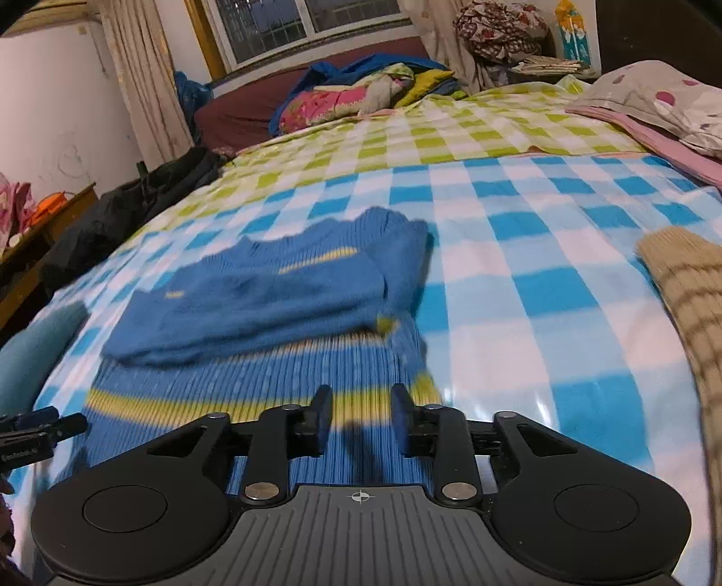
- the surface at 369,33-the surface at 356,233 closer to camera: The surface at 356,233
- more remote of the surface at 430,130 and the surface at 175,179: The surface at 175,179
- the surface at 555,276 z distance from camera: 0.227 metres
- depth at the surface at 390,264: 0.267 metres
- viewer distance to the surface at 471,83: 1.471 metres
